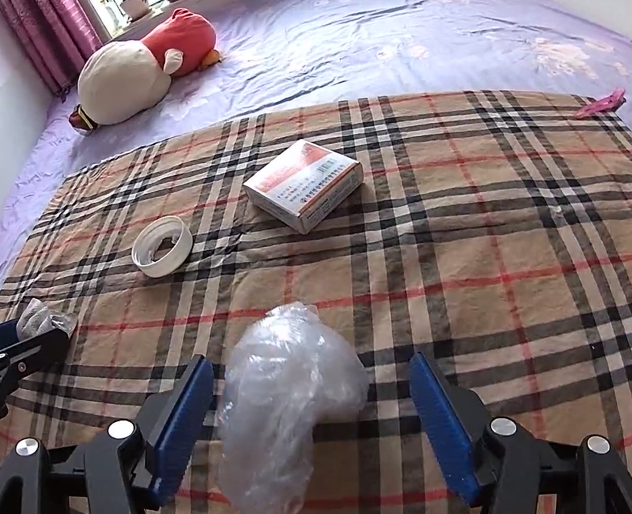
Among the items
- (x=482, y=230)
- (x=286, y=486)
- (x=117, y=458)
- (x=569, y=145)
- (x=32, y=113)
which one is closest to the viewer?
(x=117, y=458)

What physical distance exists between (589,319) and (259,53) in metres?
1.090

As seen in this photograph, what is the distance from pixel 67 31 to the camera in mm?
1018

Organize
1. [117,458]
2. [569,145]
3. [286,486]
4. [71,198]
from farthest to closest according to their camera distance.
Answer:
[71,198] → [569,145] → [286,486] → [117,458]

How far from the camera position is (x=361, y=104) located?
0.261 metres

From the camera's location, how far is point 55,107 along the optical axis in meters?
1.161

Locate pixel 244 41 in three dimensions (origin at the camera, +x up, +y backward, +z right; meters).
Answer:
(0.739, -1.031, -0.241)

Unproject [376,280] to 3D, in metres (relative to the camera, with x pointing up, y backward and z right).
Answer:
(-0.010, -0.159, 0.028)

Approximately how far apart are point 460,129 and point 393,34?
849 millimetres

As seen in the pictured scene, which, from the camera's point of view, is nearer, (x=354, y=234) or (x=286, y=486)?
(x=286, y=486)

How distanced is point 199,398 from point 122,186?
0.250 metres

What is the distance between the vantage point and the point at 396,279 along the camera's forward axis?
15.7 centimetres

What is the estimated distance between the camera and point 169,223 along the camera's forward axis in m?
0.212

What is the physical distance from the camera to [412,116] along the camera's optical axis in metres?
0.235

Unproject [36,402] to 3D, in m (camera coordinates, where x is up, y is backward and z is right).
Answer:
(-0.092, -0.160, -0.181)

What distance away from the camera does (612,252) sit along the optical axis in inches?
5.24

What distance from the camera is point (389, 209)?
0.184 m

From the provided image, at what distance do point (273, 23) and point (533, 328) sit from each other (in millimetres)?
1319

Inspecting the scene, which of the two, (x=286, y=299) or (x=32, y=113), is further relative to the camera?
(x=32, y=113)

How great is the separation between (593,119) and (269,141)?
260mm

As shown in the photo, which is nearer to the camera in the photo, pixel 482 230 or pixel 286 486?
pixel 286 486

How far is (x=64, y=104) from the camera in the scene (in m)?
1.154
